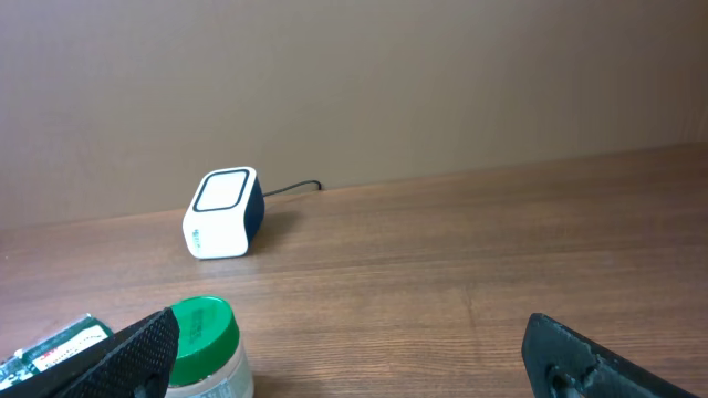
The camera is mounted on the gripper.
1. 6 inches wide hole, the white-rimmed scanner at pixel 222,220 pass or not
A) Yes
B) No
A
